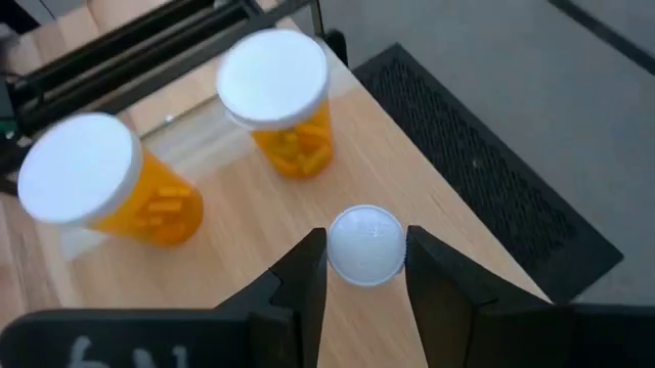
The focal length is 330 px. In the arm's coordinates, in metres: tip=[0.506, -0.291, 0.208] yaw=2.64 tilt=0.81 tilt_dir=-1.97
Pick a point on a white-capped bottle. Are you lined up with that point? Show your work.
White-capped bottle: pixel (364, 243)
Where the gripper would land if it went straight down: (364, 242)
Error right in the image ≈ 0.000 m
Error up in the image ≈ -0.002 m
Image right, in the arm's axes = (cos(yaw), sin(yaw)) = (cos(2.64), sin(2.64)) = (-0.877, 0.481)
Image up, in the arm's axes = (-sin(yaw), cos(yaw)) = (-0.481, -0.877)
Move = error right × image right + error up × image up = 0.000 × (-0.877, 0.481) + (-0.002) × (-0.481, -0.877) = (0.001, 0.002) m
Goal = tip + move = (0.506, -0.291) + (0.001, 0.002) = (0.507, -0.289) m
Length of the move = √(0.001² + 0.002²) = 0.002 m
Lined up (within 0.02 m)? 0.002 < 0.02, so yes
